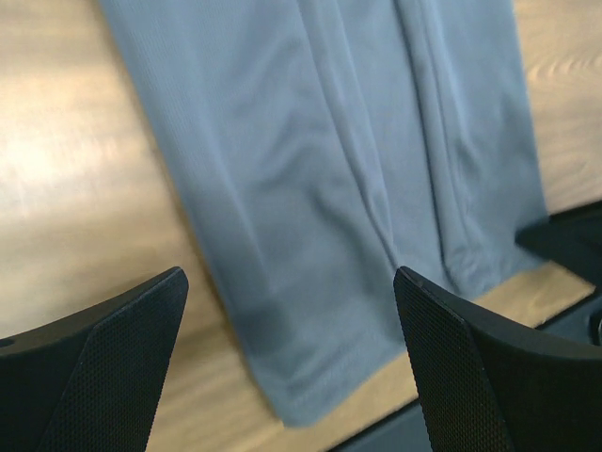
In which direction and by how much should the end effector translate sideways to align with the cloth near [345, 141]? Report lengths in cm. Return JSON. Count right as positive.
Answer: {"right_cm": 3}
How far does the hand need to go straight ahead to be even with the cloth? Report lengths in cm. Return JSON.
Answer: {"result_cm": 8}
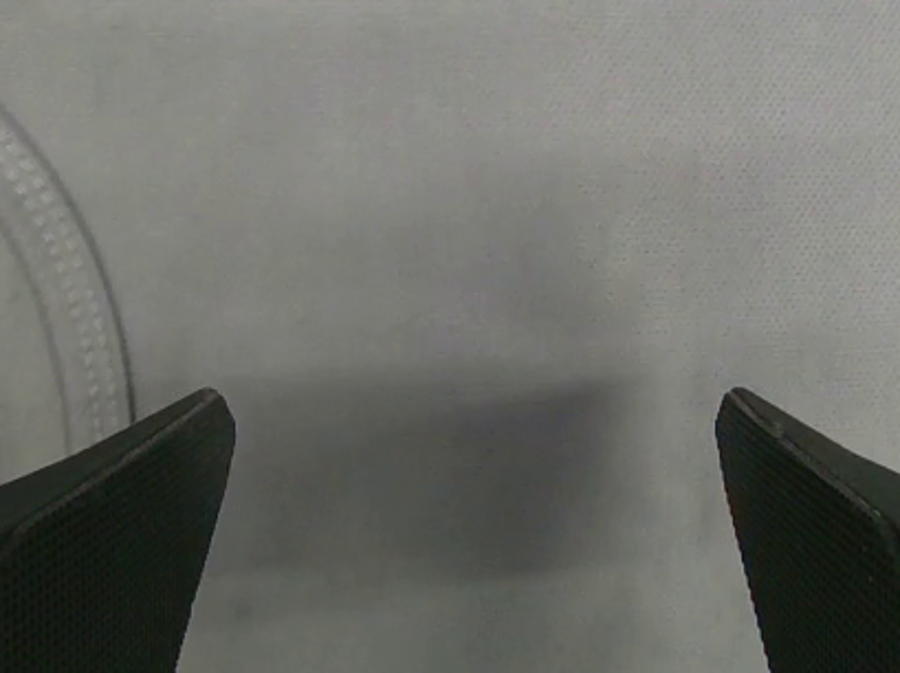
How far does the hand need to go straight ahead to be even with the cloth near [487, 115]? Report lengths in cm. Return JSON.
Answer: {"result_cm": 6}
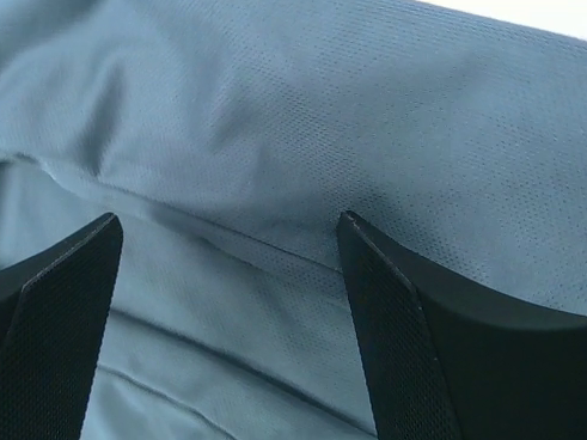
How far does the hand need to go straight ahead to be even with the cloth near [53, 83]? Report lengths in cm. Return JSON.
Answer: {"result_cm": 5}
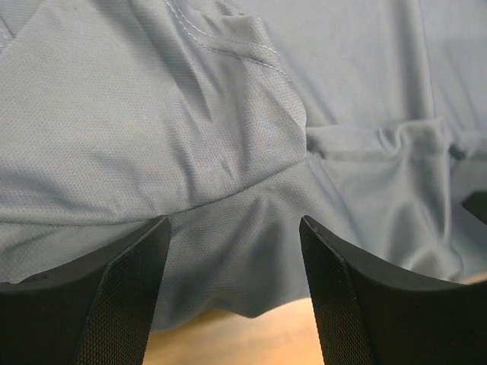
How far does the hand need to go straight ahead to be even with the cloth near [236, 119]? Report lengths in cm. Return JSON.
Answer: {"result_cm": 5}
